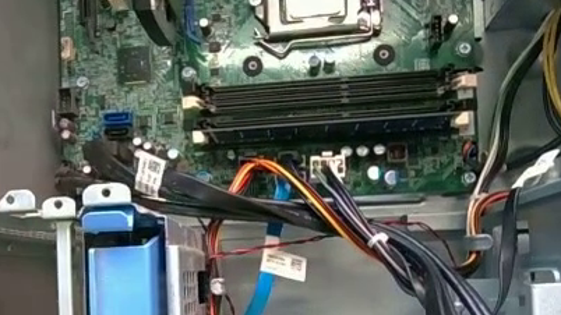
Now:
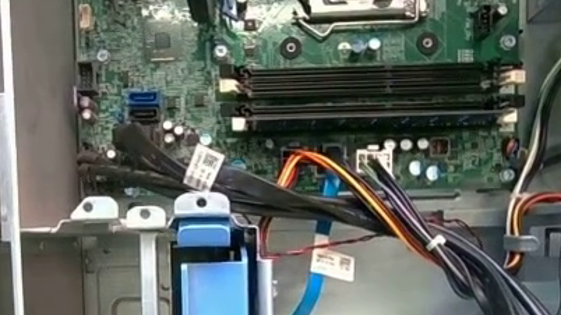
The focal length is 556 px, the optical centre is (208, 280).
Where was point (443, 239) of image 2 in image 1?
[385, 236]
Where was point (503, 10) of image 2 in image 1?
[453, 19]
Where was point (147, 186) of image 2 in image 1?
hidden
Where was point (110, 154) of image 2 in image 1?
[86, 169]
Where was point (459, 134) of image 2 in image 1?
[419, 140]
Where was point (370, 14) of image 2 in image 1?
[326, 31]
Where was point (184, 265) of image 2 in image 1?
[92, 249]
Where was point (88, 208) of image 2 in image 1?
[10, 200]
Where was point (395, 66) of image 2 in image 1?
[351, 77]
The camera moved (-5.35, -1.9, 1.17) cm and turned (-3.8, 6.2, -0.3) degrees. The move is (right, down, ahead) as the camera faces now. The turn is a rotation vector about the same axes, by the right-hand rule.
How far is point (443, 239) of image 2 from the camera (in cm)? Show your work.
Match in image 1: (385, 236)
Lens distortion: small
Corrected for the turn = (385, 236) rotated by (3.8, -6.2, 0.3) degrees = (322, 201)
Shift in x = 322 - 443 = -121 px
Pixels from centre = 322 - 208 = 114 px
Depth = (focal length · move right - pixels from centre · move ahead) / shift = (556 · (-5.35) - 114 · 1.17) / (-121) = (-2974.6 - 133.38) / (-121) = -3107.98 / (-121) = 25.7 cm
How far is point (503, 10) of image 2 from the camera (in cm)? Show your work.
Match in image 1: (453, 19)
Lens distortion: small
Corrected for the turn = (453, 19) rotated by (3.8, -6.2, 0.3) degrees = (392, -14)
Shift in x = 392 - 503 = -111 px
Pixels from centre = 392 - 208 = 184 px
Depth = (focal length · move right - pixels from centre · move ahead) / shift = (556 · (-5.35) - 184 · 1.17) / (-111) = (-2974.6 - 215.28) / (-111) = -3189.88 / (-111) = 28.7 cm
